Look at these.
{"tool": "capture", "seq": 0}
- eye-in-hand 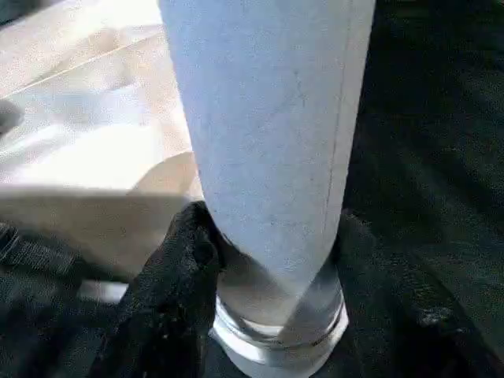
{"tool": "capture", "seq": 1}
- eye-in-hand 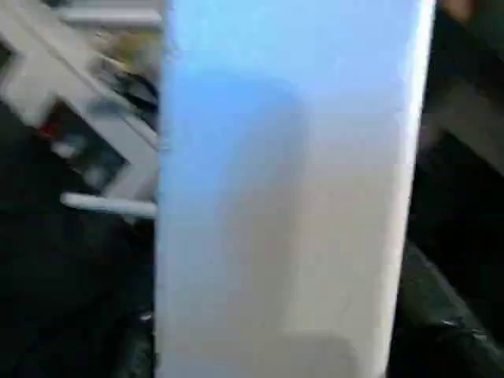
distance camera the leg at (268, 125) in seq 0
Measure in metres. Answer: Approximately 0.062 metres.
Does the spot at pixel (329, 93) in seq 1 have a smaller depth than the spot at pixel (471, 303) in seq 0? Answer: Yes.
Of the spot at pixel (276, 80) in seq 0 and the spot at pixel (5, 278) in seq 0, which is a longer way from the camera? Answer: The spot at pixel (5, 278) in seq 0.
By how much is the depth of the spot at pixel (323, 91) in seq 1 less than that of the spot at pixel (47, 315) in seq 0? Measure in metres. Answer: 0.101 metres.
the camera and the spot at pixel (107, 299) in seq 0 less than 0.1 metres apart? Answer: No.
